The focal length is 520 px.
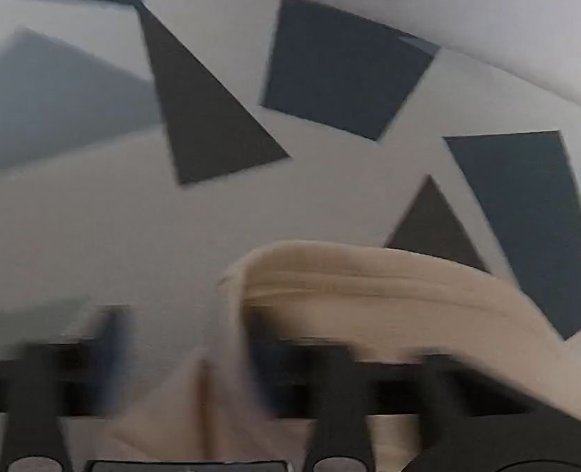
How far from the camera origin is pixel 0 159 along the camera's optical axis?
0.195 meters

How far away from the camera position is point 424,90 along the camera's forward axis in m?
0.308

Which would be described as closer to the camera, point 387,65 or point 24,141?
point 24,141

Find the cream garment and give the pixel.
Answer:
(427, 313)

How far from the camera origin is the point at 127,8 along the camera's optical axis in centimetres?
27.1

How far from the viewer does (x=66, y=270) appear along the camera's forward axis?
7.02 inches

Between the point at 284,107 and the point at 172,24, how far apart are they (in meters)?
0.085

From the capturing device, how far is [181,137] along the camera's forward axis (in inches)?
9.02

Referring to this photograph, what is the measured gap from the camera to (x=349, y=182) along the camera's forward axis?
0.245 m

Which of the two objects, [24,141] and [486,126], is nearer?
[24,141]

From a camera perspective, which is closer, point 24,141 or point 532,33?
point 24,141

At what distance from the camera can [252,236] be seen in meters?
0.211

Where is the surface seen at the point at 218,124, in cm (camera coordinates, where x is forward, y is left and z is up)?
(24.0, 3.3, 5.3)

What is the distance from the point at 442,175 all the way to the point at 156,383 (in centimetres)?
18.0

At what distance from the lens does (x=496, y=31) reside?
31.9 cm

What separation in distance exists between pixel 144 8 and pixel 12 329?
20.4 centimetres

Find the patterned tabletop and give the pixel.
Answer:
(58, 180)

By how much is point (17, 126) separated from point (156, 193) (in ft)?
0.242

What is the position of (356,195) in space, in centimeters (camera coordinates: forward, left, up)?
(24.2, -3.1, 1.8)
